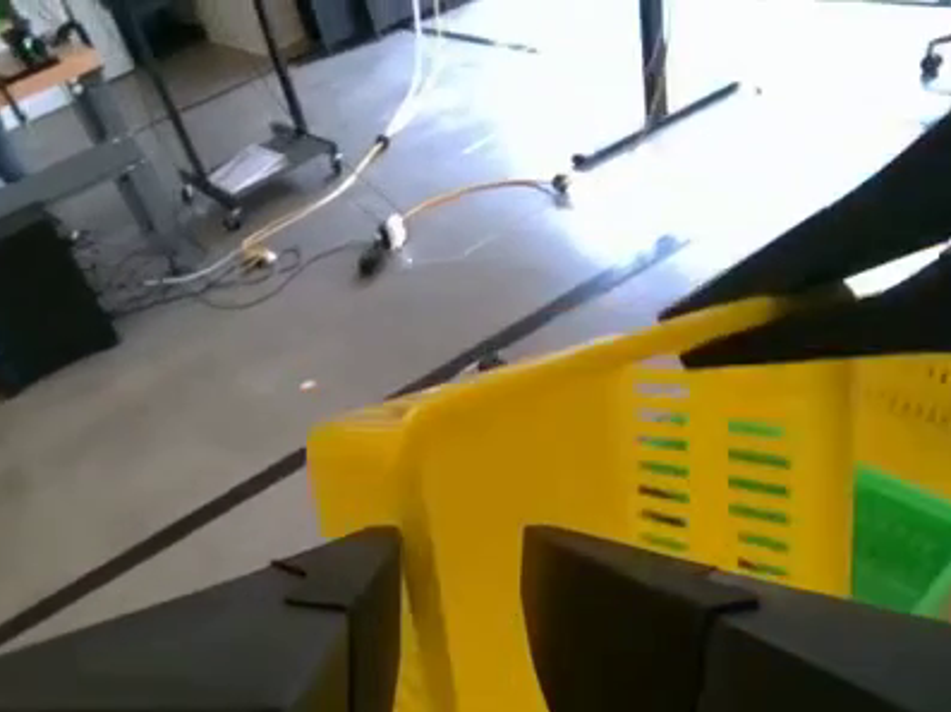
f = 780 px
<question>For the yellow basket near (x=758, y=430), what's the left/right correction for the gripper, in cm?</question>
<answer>right: 8.0</answer>
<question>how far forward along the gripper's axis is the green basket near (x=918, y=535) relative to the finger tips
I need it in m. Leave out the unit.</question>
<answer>0.236</answer>
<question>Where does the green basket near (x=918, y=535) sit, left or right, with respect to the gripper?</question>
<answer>right</answer>
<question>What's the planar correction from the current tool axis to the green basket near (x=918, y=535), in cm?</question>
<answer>right: 24.3, down: 11.4</answer>
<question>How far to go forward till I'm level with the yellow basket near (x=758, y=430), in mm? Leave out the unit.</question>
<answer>82</answer>
